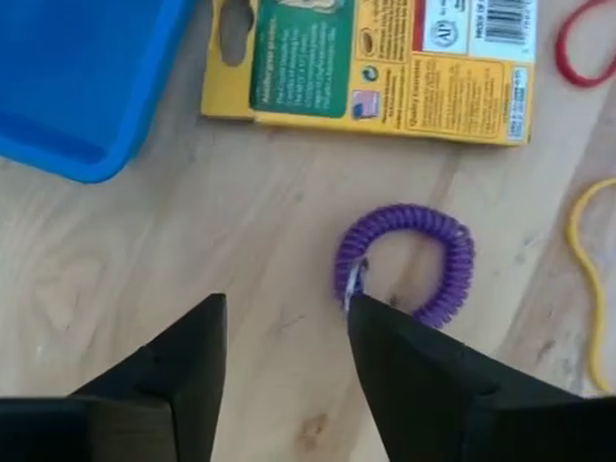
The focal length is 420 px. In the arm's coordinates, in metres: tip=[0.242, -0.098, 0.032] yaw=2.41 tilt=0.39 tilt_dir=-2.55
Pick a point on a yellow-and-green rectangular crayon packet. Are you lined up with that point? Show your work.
Yellow-and-green rectangular crayon packet: pixel (370, 58)
Spot straight below the gripper: (268, 290)
Gap right in the picture ~ 0.033 m
Gap up in the picture ~ 0.080 m
Picture right, in the arm's axes = (cos(yaw), sin(yaw)) = (cos(2.41), sin(2.41)) = (-0.744, 0.668)
Picture up, in the arm's axes = (-sin(yaw), cos(yaw)) = (-0.668, -0.744)
Move = gap right * picture right + gap up * picture up = 0.033 * (-0.744, 0.668) + 0.080 * (-0.668, -0.744) = (-0.078, -0.037) m
Goal = tip + move = (0.242, -0.098) + (-0.078, -0.037) = (0.164, -0.135) m
Distance to move = sqrt((-0.078)**2 + (-0.037)**2) = 0.086 m
Lined up (within 0.02 m)? 0.086 >= 0.02, so no
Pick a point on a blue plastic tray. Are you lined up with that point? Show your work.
Blue plastic tray: pixel (5, 77)
Spot straight below the gripper: (268, 290)
Gap right in the picture ~ -0.094 m
Gap up in the picture ~ 0.076 m
Picture right, in the arm's axes = (cos(yaw), sin(yaw)) = (cos(2.41), sin(2.41)) = (-0.744, 0.668)
Picture up, in the arm's axes = (-sin(yaw), cos(yaw)) = (-0.668, -0.744)
Move = gap right * picture right + gap up * picture up = -0.094 * (-0.744, 0.668) + 0.076 * (-0.668, -0.744) = (0.019, -0.119) m
Goal = tip + move = (0.242, -0.098) + (0.019, -0.119) = (0.261, -0.217) m
Distance to move = sqrt(0.019**2 + (-0.119)**2) = 0.121 m
Lined up (within 0.02 m)? 0.121 >= 0.02, so no
